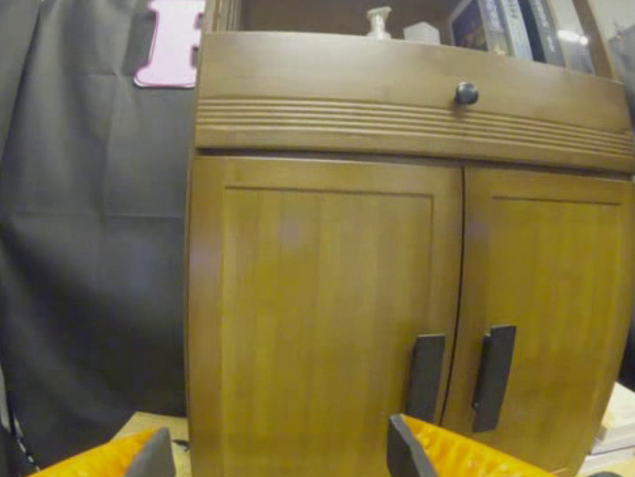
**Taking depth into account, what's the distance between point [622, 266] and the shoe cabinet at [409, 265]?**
10.1 in

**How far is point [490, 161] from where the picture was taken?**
13.7 in

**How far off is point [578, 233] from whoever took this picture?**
14.0 in

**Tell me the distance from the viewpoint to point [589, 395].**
14.7 in

